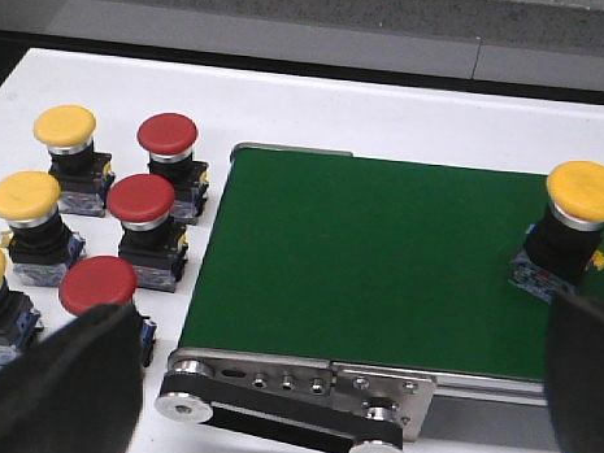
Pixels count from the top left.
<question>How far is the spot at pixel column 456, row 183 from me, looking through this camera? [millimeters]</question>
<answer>397 mm</answer>
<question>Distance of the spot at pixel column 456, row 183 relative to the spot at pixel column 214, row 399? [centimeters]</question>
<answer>19.8 cm</answer>
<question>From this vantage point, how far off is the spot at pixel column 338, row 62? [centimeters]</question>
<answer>57.6 cm</answer>
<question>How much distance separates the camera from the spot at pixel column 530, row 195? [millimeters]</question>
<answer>391 mm</answer>
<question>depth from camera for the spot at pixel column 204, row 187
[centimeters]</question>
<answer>46.1 cm</answer>
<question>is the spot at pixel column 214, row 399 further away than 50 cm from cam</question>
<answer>no</answer>
